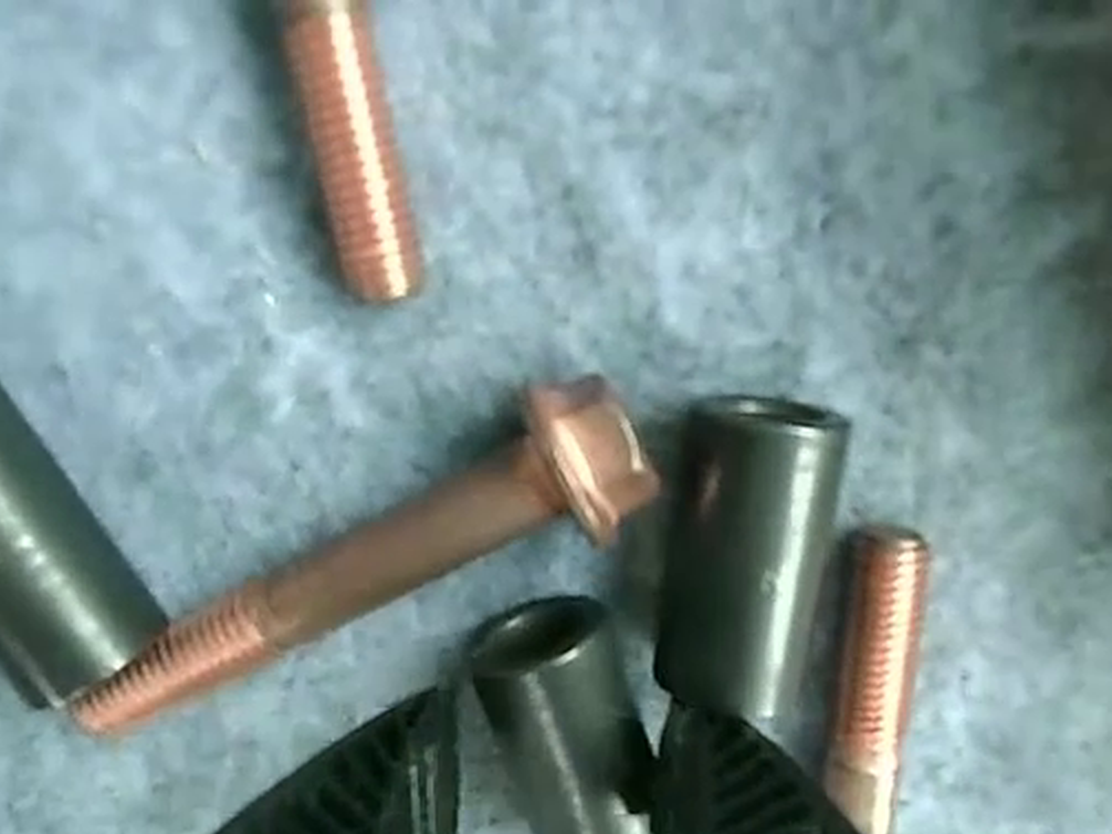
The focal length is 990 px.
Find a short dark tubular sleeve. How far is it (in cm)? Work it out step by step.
Pixel: (571, 742)
Edges: (509, 776), (641, 727)
Span in the image = √((641 − 509)² + (776 − 727)²) = 141 px
Real span ≈ 1.7 cm
Depth = focal length × real span / span in the image = 990 × 1.7 / 141 = 11.9 cm
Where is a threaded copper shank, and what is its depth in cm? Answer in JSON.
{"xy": [869, 675], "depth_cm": 12.3}
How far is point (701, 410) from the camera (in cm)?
11.1
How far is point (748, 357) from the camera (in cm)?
11.6
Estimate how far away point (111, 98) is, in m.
0.10
